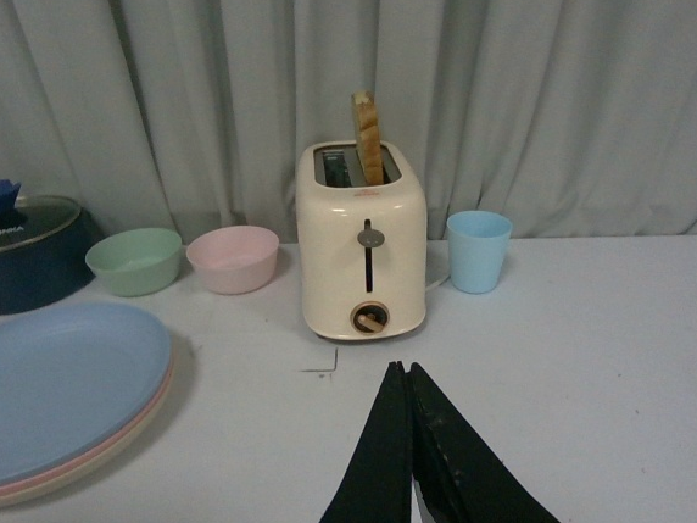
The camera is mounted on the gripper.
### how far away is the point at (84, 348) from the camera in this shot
20.3 in

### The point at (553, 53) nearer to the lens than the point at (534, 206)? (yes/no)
yes

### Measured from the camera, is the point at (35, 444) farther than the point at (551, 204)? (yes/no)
no

